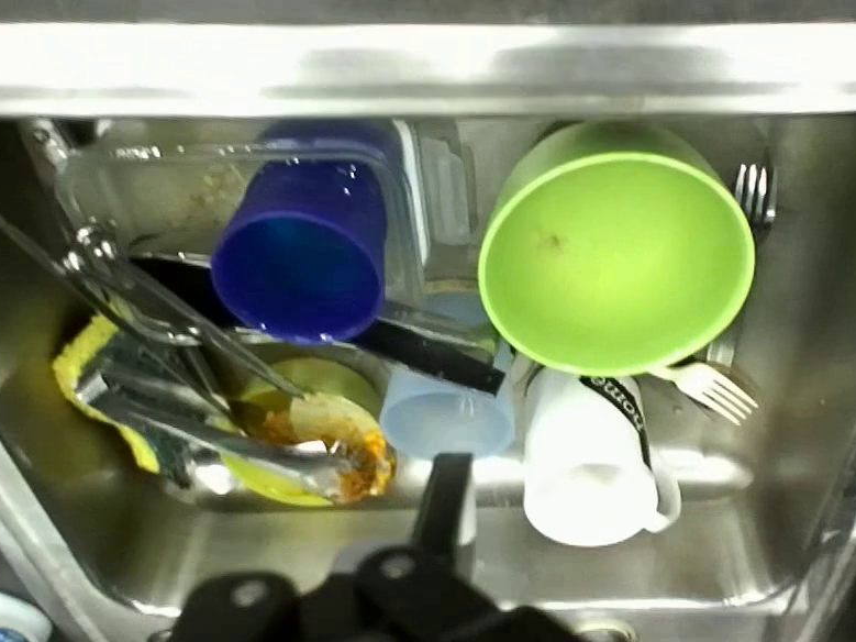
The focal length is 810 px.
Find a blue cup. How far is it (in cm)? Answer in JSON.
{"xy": [310, 243], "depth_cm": 41.9}
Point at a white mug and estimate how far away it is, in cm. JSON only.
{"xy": [590, 472], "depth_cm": 52.6}
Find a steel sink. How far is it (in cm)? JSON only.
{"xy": [610, 73], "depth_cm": 30.2}
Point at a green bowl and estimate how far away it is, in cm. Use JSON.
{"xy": [618, 264], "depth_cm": 47.8}
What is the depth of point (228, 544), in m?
0.60
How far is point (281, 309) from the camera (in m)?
0.42
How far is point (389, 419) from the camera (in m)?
0.54
